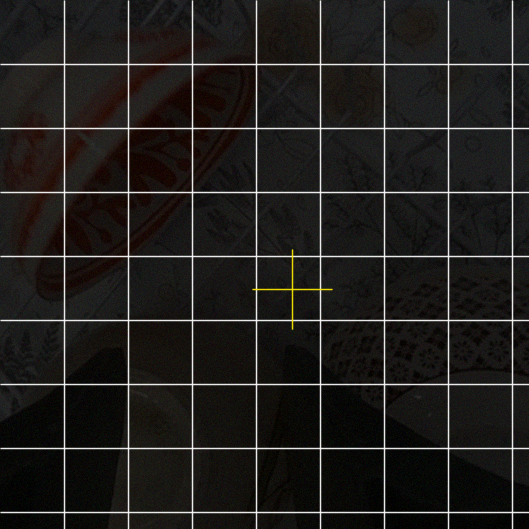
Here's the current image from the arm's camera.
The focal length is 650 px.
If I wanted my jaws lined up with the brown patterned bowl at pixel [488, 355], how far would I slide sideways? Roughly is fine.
Right 8 centimeters
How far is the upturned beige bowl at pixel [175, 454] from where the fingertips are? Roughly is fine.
Roughly 7 centimeters
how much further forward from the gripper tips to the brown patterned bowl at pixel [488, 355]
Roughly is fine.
Roughly 2 centimeters
